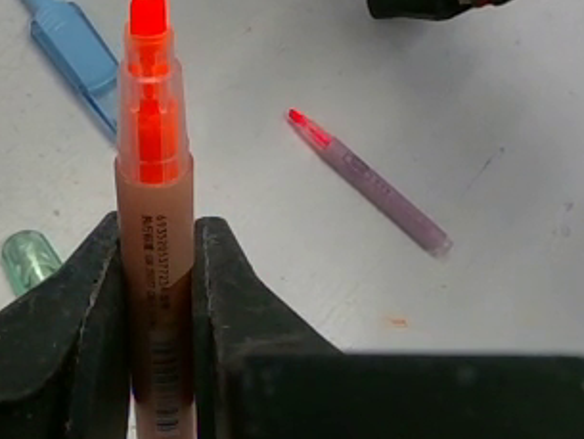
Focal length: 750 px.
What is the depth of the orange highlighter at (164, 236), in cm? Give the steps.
Actual size: about 1.0 cm
Edges: (122, 237), (192, 236)
Size in the image = sqrt((192 - 122)^2 + (237 - 236)^2) = 70 px
Distance from the camera = focal length * actual size / size in the image = 750 * 1.0 / 70 = 10.7 cm
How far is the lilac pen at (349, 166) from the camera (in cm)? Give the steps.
Actual size: about 10.7 cm
Edges: (289, 113), (446, 251)
Size in the image = sqrt((446 - 289)^2 + (251 - 113)^2) = 209 px
Distance from the camera = focal length * actual size / size in the image = 750 * 10.7 / 209 = 38.4 cm
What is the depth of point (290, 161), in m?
0.381
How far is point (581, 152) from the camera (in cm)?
42.9
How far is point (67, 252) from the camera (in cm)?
33.8
